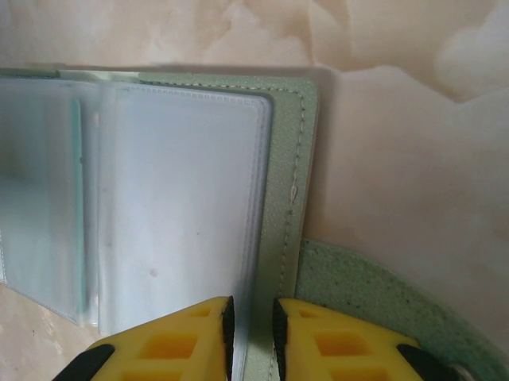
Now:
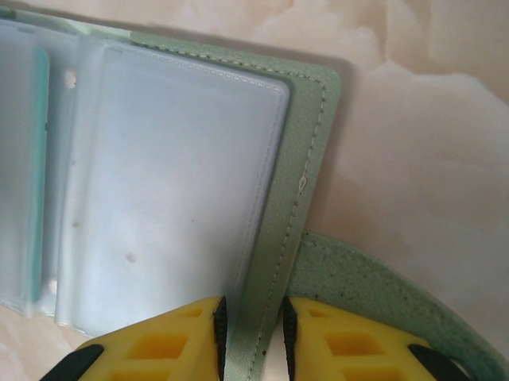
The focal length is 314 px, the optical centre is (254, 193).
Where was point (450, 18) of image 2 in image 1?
[365, 15]
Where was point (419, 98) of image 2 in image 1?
[349, 94]
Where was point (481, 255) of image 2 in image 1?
[433, 247]
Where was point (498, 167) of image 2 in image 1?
[435, 153]
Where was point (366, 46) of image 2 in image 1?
[295, 53]
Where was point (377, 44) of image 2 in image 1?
[304, 49]
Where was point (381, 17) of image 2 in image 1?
[304, 25]
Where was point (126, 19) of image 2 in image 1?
[112, 61]
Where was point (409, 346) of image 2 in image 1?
on the gripper
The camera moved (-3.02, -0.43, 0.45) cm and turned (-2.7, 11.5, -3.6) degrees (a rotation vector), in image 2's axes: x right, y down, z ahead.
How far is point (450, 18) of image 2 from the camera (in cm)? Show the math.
Match in image 1: (365, 15)
Lens distortion: small
Corrected for the turn = (365, 15) rotated by (2.7, -11.5, 3.6) degrees = (311, 10)
Shift in x = 311 - 450 = -139 px
Pixels from centre = 311 - 254 = 57 px
Depth = (focal length · move right - pixels from centre · move ahead) / shift = (314 · (-3.02) - 57 · 0.45) / (-139) = (-948.28 - 25.65) / (-139) = -973.93 / (-139) = 7.0 cm
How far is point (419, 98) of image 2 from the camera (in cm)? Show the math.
Match in image 1: (349, 94)
Lens distortion: small
Corrected for the turn = (349, 94) rotated by (2.7, -11.5, 3.6) degrees = (290, 86)
Shift in x = 290 - 419 = -129 px
Pixels from centre = 290 - 254 = 36 px
Depth = (focal length · move right - pixels from centre · move ahead) / shift = (314 · (-3.02) - 36 · 0.45) / (-129) = (-948.28 - 16.2) / (-129) = -964.48 / (-129) = 7.5 cm
